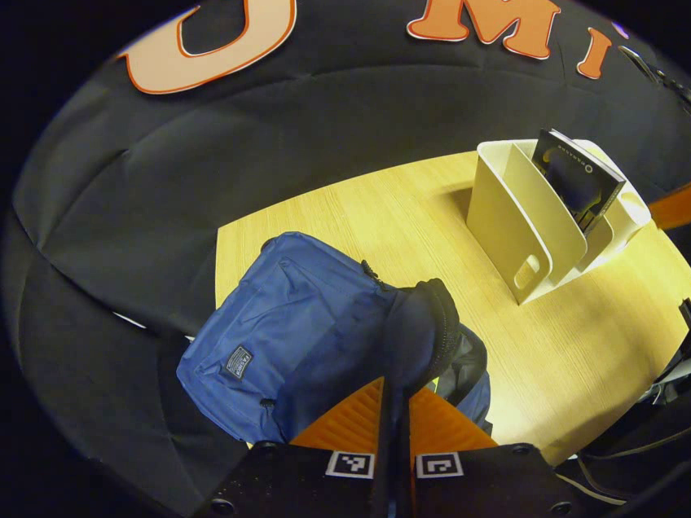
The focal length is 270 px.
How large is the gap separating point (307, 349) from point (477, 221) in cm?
39.1

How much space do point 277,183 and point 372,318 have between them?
0.407 m

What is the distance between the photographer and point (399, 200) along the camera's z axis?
568 mm

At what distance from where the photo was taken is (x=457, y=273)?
0.437m

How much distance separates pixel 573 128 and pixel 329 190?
0.823 m

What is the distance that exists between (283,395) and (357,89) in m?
0.567

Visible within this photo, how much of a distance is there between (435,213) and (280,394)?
0.481m

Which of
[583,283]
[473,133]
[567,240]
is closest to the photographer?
[567,240]

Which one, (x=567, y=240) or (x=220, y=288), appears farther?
(x=220, y=288)

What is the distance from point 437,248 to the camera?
475 millimetres

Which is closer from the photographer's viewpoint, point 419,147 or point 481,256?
point 481,256

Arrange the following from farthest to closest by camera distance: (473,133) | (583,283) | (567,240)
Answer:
(473,133) > (583,283) > (567,240)

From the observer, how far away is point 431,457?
2.26 inches

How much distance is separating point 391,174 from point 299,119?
294 millimetres

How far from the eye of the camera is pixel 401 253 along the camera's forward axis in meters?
0.486

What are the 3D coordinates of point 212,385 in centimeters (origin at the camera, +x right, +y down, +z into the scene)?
(-19.7, 19.3, 29.3)

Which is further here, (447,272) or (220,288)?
(220,288)

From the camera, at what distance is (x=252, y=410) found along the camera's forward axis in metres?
0.284

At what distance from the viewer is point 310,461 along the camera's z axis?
58 millimetres

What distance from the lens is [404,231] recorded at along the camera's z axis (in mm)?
515

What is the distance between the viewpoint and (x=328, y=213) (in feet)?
1.930

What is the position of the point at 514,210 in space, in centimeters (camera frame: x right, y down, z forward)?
(23.4, -8.3, 30.7)

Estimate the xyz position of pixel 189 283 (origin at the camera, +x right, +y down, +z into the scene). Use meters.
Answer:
(-0.425, 0.066, 0.614)
